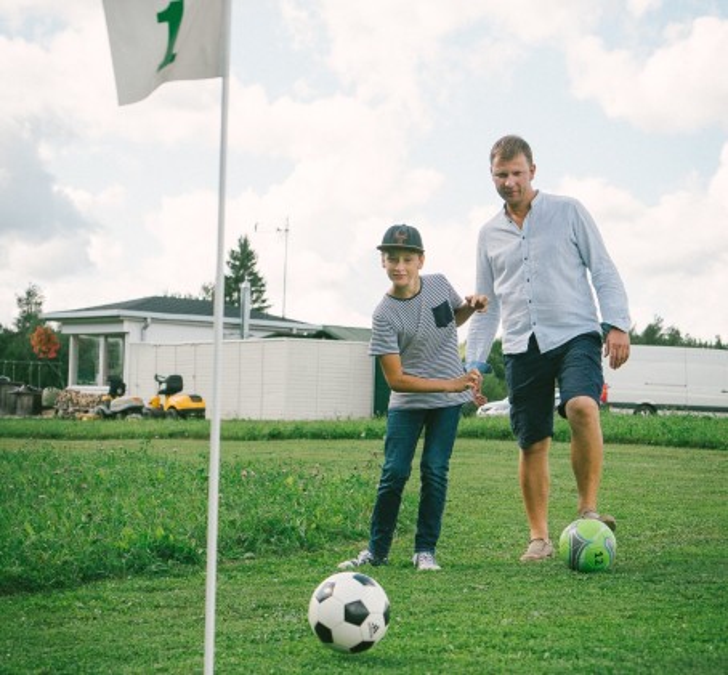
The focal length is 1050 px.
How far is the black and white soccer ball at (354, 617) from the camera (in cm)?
380.1
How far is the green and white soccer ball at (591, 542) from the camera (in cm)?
532.0
